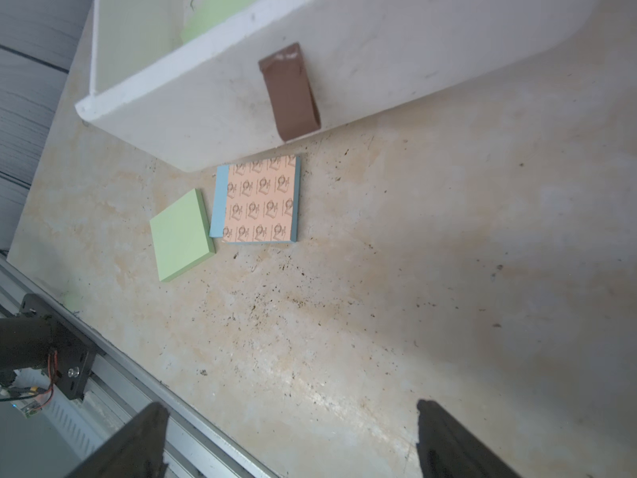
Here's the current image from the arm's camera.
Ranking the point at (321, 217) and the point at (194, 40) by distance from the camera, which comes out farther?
point at (321, 217)
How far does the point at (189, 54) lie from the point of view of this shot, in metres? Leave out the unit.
0.124
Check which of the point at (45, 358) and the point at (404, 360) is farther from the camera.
point at (45, 358)
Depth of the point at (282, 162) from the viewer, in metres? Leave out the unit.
0.247
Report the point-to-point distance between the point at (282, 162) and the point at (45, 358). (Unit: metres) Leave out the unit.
0.391
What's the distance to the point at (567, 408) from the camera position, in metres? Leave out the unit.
0.166
